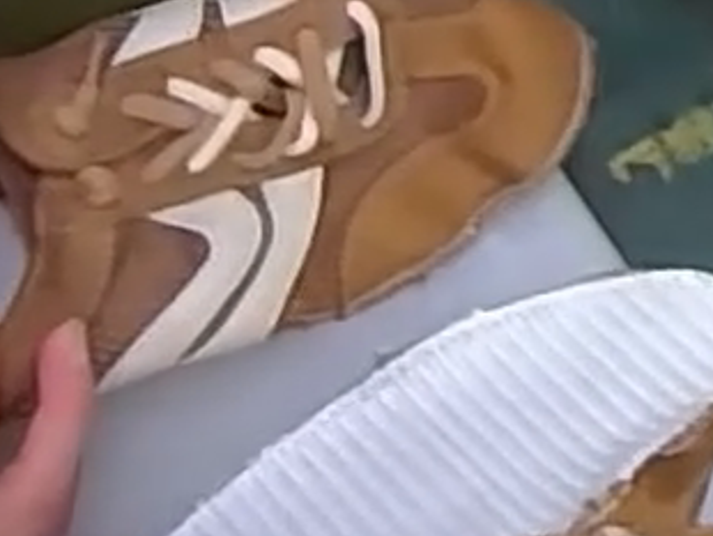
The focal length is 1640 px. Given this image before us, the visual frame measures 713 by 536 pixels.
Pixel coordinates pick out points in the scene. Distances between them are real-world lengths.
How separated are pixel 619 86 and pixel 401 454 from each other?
166mm

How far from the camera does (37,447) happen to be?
1.430 feet

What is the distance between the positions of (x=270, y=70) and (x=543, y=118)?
0.084 metres

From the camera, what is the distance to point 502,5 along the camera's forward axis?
1.529ft

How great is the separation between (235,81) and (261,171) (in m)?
0.027

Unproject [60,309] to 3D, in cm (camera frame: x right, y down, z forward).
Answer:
(-7.7, 1.0, 44.0)

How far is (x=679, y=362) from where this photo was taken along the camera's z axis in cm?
45.0

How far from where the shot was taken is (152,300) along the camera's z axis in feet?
1.504

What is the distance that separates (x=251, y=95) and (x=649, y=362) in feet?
0.432

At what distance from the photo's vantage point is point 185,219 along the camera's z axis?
454 millimetres

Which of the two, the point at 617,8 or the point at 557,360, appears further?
the point at 617,8

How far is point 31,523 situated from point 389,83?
6.10 inches

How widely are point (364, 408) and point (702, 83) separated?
0.175 metres

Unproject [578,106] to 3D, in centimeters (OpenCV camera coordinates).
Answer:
(6.5, -4.7, 47.9)

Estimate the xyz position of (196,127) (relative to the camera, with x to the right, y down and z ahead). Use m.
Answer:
(-0.043, -0.038, 0.447)

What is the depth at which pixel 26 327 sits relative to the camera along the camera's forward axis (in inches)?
17.38

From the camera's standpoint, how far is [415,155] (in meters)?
0.480

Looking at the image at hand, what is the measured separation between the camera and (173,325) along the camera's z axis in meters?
0.465

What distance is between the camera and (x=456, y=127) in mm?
483
